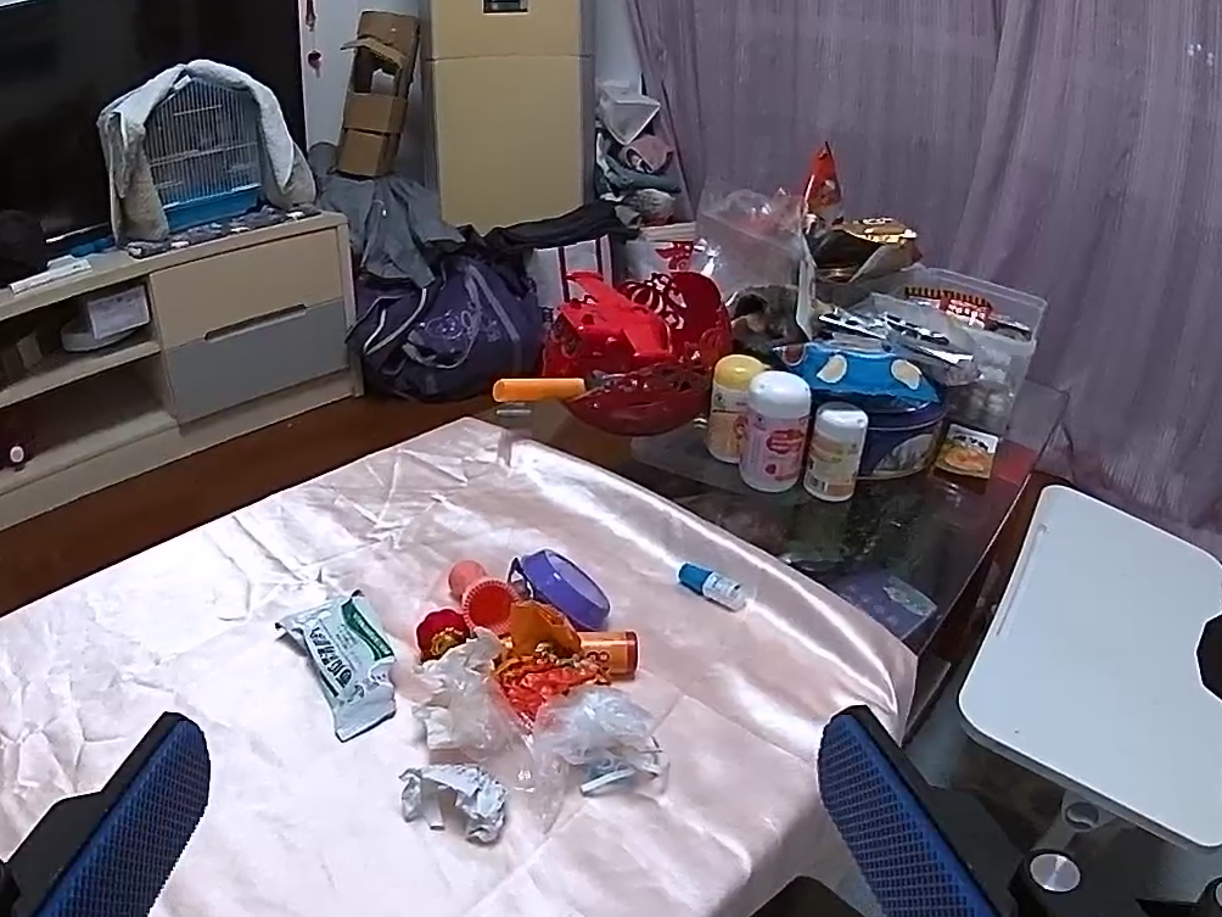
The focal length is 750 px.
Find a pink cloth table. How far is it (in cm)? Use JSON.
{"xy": [301, 916], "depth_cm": 33.5}
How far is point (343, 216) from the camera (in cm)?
163.5
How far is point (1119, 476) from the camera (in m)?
1.326
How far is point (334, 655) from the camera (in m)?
0.482
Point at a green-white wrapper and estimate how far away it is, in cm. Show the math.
Pixel: (343, 654)
Opposite edges: (316, 679), (388, 640)
Span in the image = √((388 − 316)² + (679 − 640)²) = 82 px
Physical span ≈ 5.4 cm
Depth = focal length × physical span ÷ span in the image = 750 × 5.4 ÷ 82 = 49.4 cm
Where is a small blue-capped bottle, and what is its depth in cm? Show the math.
Pixel: (711, 581)
Opposite edges: (679, 568), (745, 603)
Span in the image = √((745 − 679)² + (603 − 568)²) = 75 px
Physical span ≈ 5.8 cm
Depth = focal length × physical span ÷ span in the image = 750 × 5.8 ÷ 75 = 58.0 cm
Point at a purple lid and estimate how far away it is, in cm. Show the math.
Pixel: (562, 581)
Opposite edges: (515, 558), (610, 616)
Span in the image = √((610 − 515)² + (616 − 558)²) = 111 px
Physical span ≈ 7.6 cm
Depth = focal length × physical span ÷ span in the image = 750 × 7.6 ÷ 111 = 51.4 cm
